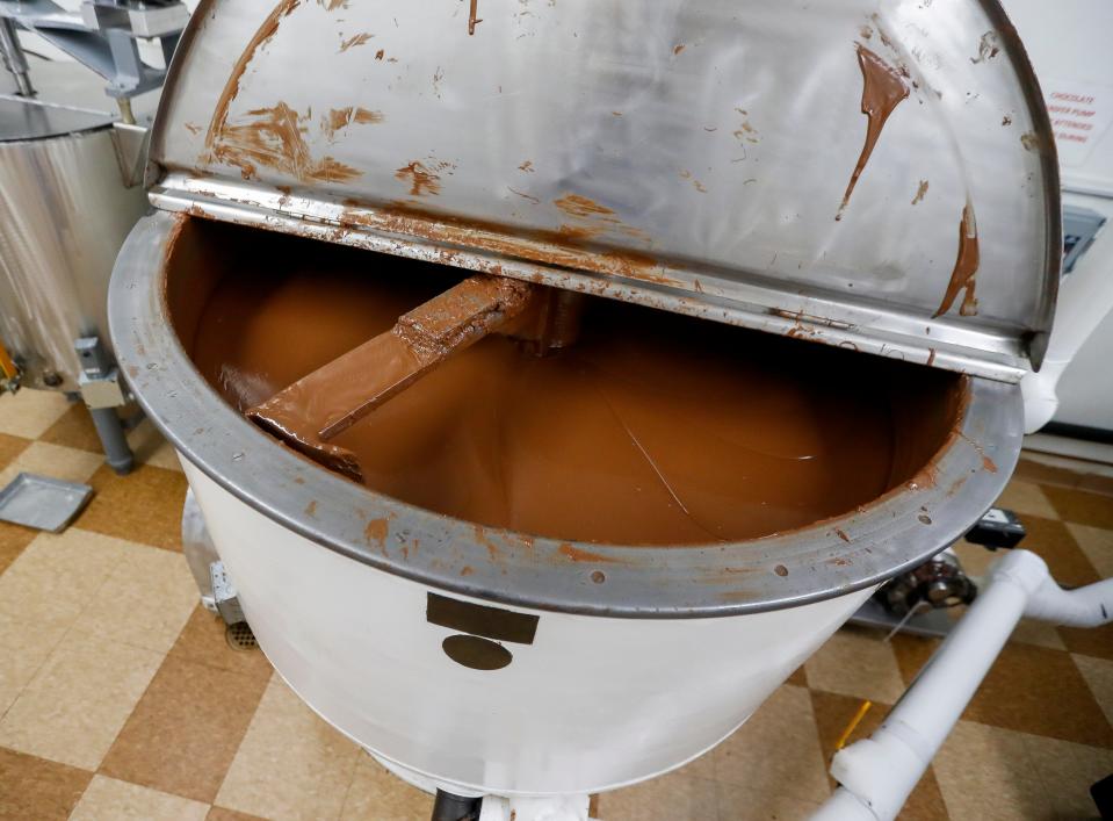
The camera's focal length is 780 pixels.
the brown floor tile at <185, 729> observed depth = 147.0 centimetres
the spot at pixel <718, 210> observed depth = 87.9 centimetres
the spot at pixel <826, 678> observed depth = 172.2 centimetres
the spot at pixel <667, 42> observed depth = 83.6 centimetres
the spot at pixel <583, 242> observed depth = 91.4 centimetres
